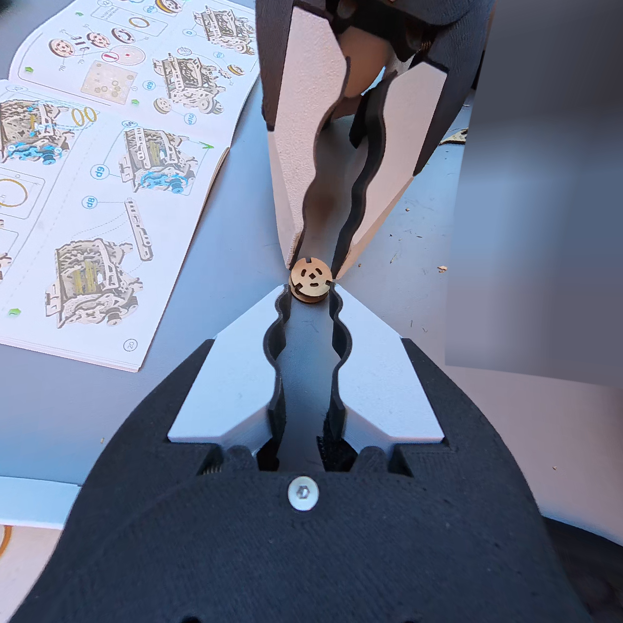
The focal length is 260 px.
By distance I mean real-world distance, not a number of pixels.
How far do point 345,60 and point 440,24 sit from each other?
39mm

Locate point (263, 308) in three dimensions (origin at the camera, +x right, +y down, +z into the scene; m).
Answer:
(-0.021, -0.001, 0.112)

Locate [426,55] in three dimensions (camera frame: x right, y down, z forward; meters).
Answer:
(0.049, -0.108, 0.110)

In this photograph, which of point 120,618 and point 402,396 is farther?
point 402,396

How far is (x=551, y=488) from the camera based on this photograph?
14.6 cm

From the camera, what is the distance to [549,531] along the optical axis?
0.126m

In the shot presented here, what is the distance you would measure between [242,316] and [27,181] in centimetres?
15.6

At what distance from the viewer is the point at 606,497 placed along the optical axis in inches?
5.87

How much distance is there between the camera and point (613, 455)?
0.515ft

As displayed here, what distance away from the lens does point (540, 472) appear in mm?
147

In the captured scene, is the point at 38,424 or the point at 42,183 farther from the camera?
the point at 42,183

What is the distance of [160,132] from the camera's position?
6.65 inches

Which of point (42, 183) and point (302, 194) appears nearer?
point (302, 194)

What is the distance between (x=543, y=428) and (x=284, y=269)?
0.181 m

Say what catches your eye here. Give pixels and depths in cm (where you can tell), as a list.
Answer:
- wooden offcut (457, 135)
- open instruction booklet (101, 168): 15.4 cm

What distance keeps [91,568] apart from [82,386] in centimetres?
11.2

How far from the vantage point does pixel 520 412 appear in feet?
0.513

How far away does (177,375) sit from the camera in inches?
3.18
